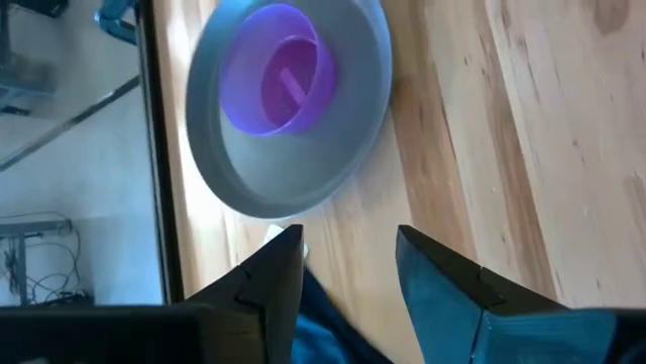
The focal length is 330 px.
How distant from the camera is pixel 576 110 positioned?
0.22 m

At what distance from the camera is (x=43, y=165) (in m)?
2.85

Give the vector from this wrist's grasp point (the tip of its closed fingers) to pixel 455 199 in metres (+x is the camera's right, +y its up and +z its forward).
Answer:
(0.092, 0.007, 0.145)

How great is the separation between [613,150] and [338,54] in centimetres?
22.5

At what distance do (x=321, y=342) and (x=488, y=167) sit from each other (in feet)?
0.71

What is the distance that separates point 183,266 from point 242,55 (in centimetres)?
27.9

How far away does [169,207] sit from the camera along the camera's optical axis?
17.36 inches

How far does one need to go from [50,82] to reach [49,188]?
0.93 metres

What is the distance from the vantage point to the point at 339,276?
0.31 metres

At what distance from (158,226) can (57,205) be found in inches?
119.34

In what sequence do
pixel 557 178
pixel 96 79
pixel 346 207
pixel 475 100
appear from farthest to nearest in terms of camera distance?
pixel 96 79, pixel 346 207, pixel 475 100, pixel 557 178

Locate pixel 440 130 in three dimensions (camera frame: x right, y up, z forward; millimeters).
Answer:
(92, 43, 262)

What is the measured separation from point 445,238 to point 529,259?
0.190 ft

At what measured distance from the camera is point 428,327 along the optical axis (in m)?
0.08

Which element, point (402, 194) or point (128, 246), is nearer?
point (402, 194)

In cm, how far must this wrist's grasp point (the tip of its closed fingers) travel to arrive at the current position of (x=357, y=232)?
19.2

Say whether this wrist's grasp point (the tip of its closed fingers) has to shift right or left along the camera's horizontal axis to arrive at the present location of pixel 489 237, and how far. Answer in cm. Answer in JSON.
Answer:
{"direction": "right", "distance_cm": 11.2}

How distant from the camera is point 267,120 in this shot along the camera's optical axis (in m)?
0.34

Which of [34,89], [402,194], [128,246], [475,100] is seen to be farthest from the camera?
[34,89]

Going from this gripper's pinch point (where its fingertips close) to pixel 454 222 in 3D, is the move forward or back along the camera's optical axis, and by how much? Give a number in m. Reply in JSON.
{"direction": "forward", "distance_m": 0.146}

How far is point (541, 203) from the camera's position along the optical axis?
0.23m

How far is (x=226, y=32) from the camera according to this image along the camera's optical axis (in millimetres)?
378

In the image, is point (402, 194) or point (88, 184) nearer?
point (402, 194)

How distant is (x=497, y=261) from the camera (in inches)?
9.41

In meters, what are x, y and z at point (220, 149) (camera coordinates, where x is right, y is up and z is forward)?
(-0.126, 0.043, 0.392)

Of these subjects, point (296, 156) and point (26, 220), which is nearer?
point (296, 156)

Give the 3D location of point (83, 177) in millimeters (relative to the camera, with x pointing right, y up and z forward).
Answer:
(-1859, 57, 2482)
